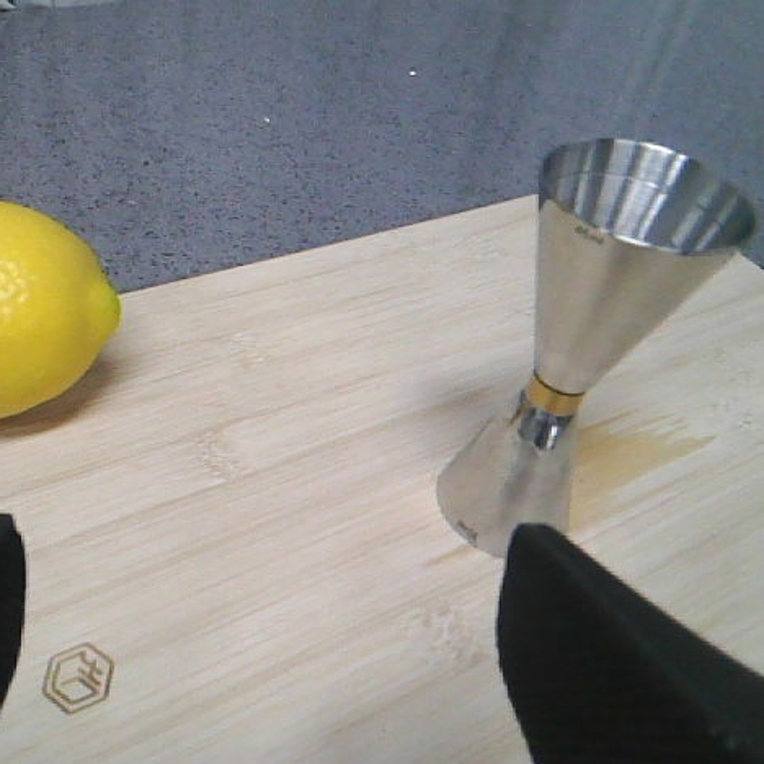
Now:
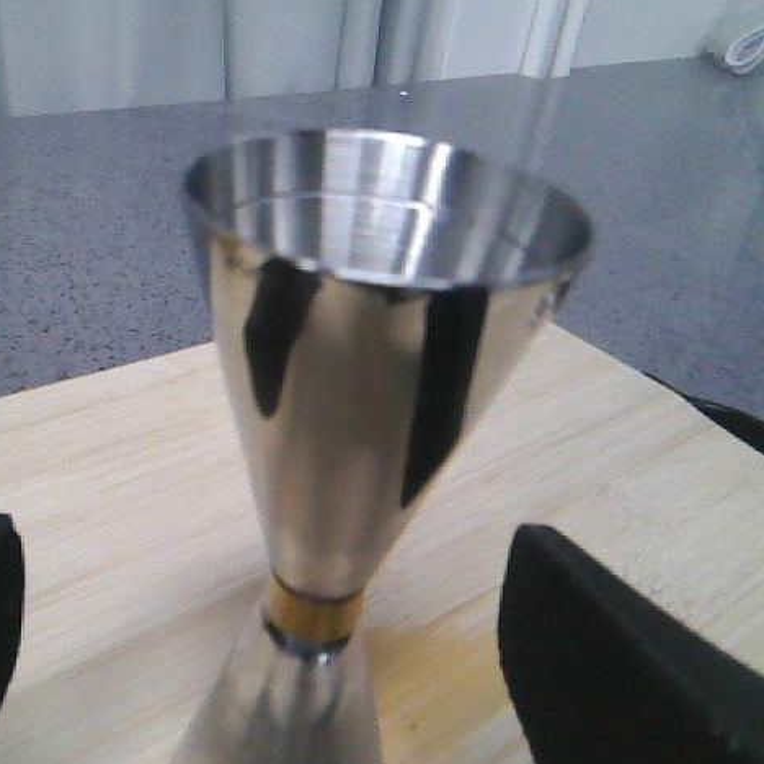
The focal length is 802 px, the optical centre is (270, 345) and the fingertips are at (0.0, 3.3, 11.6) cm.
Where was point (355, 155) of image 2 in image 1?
[629, 154]
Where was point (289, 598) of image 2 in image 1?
[544, 389]
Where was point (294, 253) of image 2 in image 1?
[585, 208]
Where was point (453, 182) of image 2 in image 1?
[684, 177]
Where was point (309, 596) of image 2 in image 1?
[556, 390]
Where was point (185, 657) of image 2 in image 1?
[438, 429]
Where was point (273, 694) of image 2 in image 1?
[521, 442]
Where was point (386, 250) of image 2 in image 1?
[635, 209]
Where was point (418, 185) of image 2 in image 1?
[663, 175]
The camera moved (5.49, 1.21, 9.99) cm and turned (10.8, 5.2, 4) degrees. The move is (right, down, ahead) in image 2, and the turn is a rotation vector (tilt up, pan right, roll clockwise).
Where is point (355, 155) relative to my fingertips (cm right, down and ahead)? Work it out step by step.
Match in image 1: (629, 154)
Lens distortion: small
Corrected for the turn = (629, 154) rotated by (-10.8, -5.2, -4) degrees = (528, 292)
Disparity in x = 528 − 355 = 173 px
Pixels from centre = 528 − 270 = 258 px
Depth = (focal length × move right − pixels from centre × move ahead) / disparity = (802 × 5.49 − 258 × 9.99) / 173 = (4402.98 − 2577.42) / 173 = 1825.56 / 173 = 10.6 cm
Right of the camera = (x − centre x) × depth / focal length = (355 − 270) × 10.6 / 802 = 1.1 cm
Down from the camera = (y − centre y) × depth / focal length = (155 − 345) × 10.6 / 802 = -2.5 cm
From the fingertips = (right, down, depth) − fingertips = (1.1, -2.5, 10.6) − (0.0, 3.3, 11.6) = (1.1, -5.8, -1.0) cm
Is that point where the fingertips would close? no
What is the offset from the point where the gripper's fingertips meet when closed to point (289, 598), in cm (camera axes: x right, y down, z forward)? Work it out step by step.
Match in image 1: (544, 389)
Lens distortion: small
Corrected for the turn = (544, 389) rotated by (-10.8, -5.2, -4) degrees = (478, 524)
Disparity in x = 478 − 289 = 189 px
Pixels from centre = 478 − 270 = 208 px
Depth = (focal length × move right − pixels from centre × move ahead) / disparity = (802 × 5.49 − 208 × 9.99) / 189 = (4402.98 − 2077.92) / 189 = 2325.06 / 189 = 12.3 cm
Right of the camera = (x − centre x) × depth / focal length = (289 − 270) × 12.3 / 802 = 0.3 cm
Down from the camera = (y − centre y) × depth / focal length = (598 − 345) × 12.3 / 802 = 3.9 cm
From the fingertips = (right, down, depth) − fingertips = (0.3, 3.9, 12.3) − (0.0, 3.3, 11.6) = (0.3, 0.6, 0.7) cm
Is that point where the fingertips would close? yes
